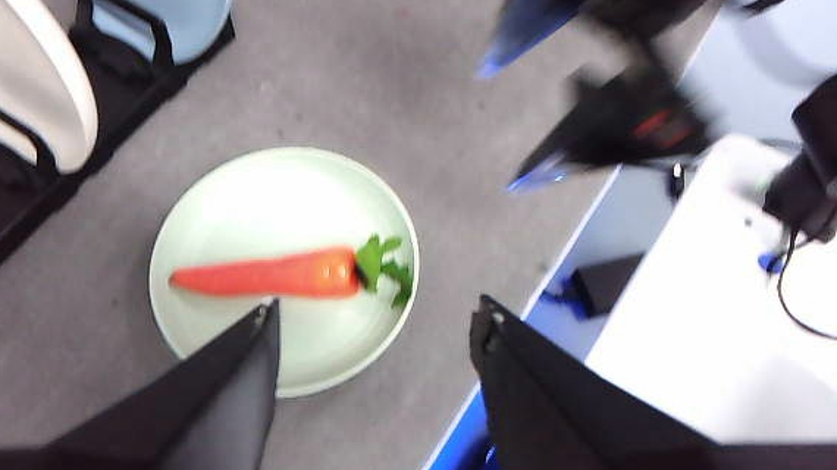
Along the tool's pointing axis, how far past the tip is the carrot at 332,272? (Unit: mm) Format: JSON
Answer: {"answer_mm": 334}
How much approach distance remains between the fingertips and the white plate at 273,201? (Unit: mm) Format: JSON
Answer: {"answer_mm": 394}
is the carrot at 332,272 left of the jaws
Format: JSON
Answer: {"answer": true}
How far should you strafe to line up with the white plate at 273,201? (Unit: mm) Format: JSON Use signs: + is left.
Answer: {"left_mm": 86}
